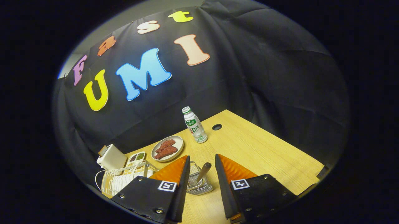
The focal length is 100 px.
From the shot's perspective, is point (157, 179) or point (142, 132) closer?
point (157, 179)

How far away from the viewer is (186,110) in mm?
391

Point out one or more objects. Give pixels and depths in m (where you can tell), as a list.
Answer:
- green label (195, 125): 0.407 m
- compartment tray (136, 158): 0.483 m
- small wire basket (199, 185)
- spoon (202, 172)
- white toaster-like box (110, 157)
- oval dish (177, 143): 0.523 m

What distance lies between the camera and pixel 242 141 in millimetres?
366

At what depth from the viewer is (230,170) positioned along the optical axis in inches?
3.74

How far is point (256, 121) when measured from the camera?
0.753 meters

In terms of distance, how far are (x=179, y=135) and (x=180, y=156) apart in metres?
0.196

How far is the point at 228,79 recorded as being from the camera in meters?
0.667

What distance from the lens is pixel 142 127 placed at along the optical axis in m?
0.628

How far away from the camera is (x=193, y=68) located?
588 mm

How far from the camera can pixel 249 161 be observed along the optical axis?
0.888 feet

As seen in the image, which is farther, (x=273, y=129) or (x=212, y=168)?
(x=273, y=129)

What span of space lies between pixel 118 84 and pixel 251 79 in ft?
3.013

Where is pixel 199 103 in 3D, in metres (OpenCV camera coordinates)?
(-0.023, -0.096, 0.671)

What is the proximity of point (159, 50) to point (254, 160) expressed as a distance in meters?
0.841

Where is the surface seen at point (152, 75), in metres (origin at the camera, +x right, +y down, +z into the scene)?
(-0.320, -0.295, 0.548)

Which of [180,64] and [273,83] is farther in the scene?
[180,64]

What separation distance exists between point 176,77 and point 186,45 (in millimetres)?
282
